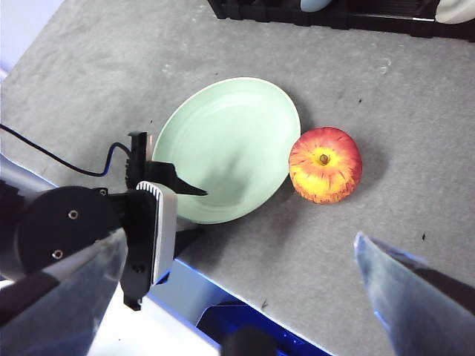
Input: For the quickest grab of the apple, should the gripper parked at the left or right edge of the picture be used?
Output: Right.
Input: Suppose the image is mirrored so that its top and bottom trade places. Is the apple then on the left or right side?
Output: Right.
